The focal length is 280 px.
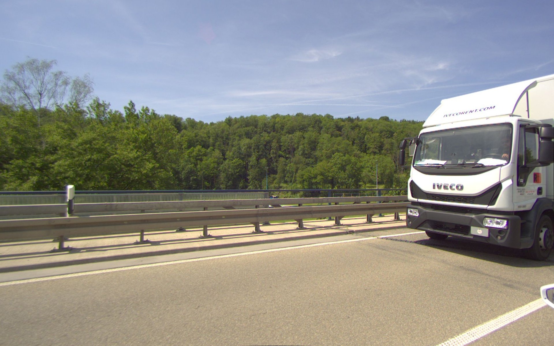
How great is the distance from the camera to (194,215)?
6.22 metres

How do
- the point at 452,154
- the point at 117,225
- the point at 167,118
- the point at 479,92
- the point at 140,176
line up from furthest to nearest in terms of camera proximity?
the point at 167,118 > the point at 140,176 > the point at 452,154 > the point at 479,92 > the point at 117,225

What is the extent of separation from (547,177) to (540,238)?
127cm

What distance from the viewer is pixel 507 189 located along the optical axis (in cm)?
569

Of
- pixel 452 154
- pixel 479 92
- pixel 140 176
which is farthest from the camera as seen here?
pixel 140 176

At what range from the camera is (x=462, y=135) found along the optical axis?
6.80 metres

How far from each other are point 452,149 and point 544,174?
2.27 meters

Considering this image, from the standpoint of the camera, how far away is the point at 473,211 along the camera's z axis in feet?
20.6

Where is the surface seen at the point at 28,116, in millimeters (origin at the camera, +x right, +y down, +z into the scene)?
(-16539, -3727, 18729)

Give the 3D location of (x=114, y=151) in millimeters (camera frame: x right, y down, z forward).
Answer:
(-12125, -1640, 20872)

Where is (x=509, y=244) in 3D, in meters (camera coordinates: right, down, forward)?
(5.31, 1.53, 6.55)

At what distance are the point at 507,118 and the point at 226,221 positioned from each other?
6.49 meters

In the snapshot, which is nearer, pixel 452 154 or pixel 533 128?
pixel 533 128

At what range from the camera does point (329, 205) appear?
808 centimetres

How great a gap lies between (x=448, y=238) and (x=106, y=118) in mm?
24082

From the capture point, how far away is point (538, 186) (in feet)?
18.6

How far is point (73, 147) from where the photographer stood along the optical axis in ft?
65.7

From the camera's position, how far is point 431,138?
7460 mm

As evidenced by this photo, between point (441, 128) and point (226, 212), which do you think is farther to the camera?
point (441, 128)

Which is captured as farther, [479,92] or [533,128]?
[479,92]

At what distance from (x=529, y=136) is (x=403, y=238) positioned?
3.21 metres

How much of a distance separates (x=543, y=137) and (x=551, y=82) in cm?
129

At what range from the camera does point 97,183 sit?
22.3m
